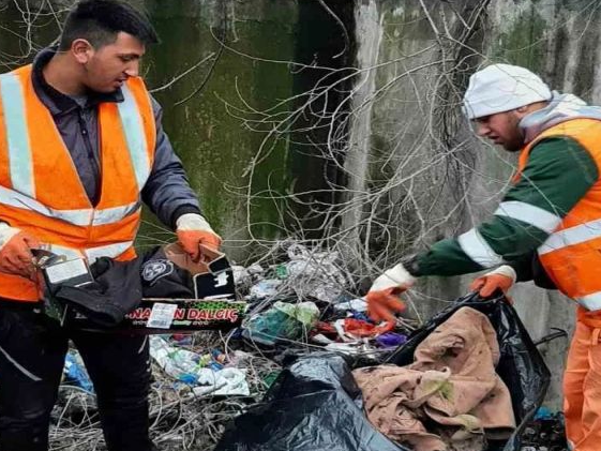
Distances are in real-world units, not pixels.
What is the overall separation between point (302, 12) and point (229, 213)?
136 centimetres

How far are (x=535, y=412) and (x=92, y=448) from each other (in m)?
1.71

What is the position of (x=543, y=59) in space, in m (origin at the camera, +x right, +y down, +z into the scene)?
(1.04, -0.72, 3.52)

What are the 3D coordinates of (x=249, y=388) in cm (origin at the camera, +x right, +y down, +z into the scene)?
(-23, 73, 366)

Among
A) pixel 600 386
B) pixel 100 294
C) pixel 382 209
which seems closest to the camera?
pixel 100 294

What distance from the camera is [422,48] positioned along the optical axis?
14.1 feet

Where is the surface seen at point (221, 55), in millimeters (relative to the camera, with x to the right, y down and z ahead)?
(-495, -1063, 4994)

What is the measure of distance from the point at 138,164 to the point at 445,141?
6.73 ft

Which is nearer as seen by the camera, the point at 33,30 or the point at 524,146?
the point at 524,146

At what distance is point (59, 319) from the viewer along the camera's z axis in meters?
2.12

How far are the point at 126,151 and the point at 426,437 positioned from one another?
3.79 ft

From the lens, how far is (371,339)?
4.20m

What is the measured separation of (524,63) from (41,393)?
2.46m

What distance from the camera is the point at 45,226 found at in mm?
2240

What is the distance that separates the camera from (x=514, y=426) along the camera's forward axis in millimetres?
2271

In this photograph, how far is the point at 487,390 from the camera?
2.27 m

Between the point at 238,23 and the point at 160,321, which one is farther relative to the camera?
the point at 238,23

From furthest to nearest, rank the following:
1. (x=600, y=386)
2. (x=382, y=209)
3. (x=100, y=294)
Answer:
(x=382, y=209) > (x=600, y=386) > (x=100, y=294)

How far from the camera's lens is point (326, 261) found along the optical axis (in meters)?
4.63

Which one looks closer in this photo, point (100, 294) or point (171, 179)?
point (100, 294)

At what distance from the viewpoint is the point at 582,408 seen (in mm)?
2748

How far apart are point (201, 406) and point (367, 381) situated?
1347mm

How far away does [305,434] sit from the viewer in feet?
6.83
